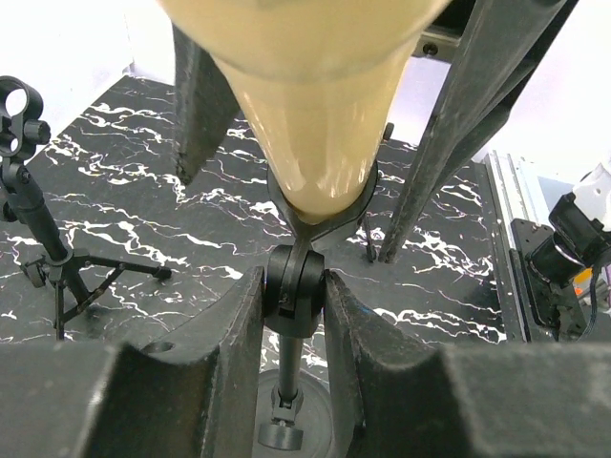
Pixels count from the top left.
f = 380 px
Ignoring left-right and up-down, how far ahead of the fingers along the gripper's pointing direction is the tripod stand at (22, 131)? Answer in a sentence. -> In the gripper's forward direction, the gap from the tips to the tripod stand at (22, 131) measures 13.9 centimetres.
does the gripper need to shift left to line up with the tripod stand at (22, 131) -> yep
